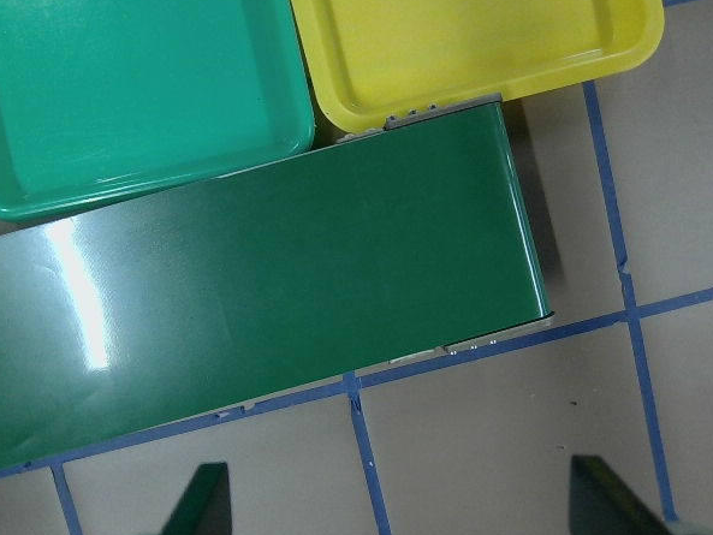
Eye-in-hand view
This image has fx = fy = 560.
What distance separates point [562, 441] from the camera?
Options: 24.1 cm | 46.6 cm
46.6 cm
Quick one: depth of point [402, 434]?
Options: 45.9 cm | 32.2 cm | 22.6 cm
45.9 cm
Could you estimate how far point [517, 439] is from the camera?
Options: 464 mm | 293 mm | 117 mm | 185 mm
464 mm
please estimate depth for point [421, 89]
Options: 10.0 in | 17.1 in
17.1 in
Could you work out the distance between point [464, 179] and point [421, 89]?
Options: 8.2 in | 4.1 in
4.1 in
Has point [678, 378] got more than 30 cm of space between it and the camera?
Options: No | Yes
Yes
